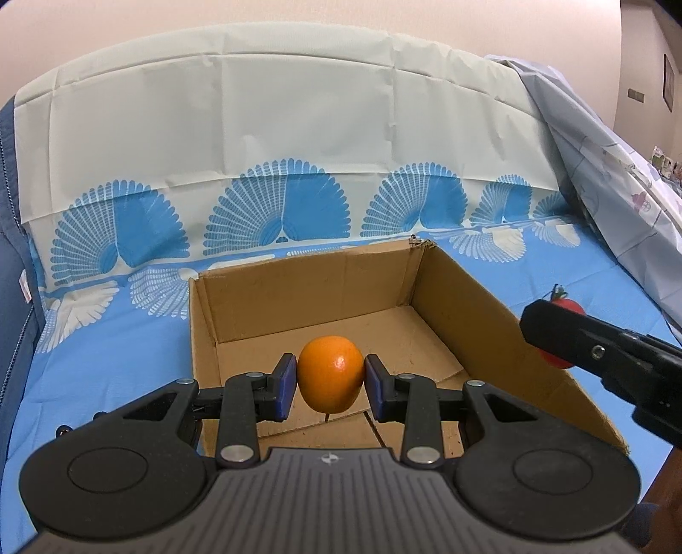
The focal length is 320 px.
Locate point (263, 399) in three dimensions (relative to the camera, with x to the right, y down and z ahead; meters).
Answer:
(-0.023, 0.038, 0.099)

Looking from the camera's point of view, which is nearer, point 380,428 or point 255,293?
point 380,428

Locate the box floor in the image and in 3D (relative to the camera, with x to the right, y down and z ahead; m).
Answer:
(396, 336), at (0.080, 0.064, 0.387)

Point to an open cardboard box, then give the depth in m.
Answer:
[464,290], 0.333 m

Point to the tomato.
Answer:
(566, 303)

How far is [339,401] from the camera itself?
13.5 cm

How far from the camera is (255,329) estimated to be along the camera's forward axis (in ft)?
1.198

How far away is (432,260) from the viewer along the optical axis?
378mm

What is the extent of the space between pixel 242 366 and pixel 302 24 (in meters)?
0.563

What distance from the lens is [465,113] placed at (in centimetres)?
59.4

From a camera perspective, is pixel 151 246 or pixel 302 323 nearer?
pixel 302 323

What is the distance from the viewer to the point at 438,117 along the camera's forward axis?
577mm

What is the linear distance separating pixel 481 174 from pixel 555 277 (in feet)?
0.975

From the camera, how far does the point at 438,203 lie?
65.2 cm

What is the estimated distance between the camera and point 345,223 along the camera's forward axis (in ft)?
1.972

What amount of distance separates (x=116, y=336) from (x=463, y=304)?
0.463m

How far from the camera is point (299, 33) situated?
1.385 feet

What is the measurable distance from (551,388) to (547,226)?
0.731m

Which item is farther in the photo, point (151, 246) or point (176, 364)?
point (151, 246)

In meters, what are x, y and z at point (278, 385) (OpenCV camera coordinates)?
(-0.019, 0.036, 0.108)

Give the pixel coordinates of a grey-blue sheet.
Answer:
[605, 170]

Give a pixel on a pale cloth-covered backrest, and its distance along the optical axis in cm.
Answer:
(277, 119), 47.4 cm
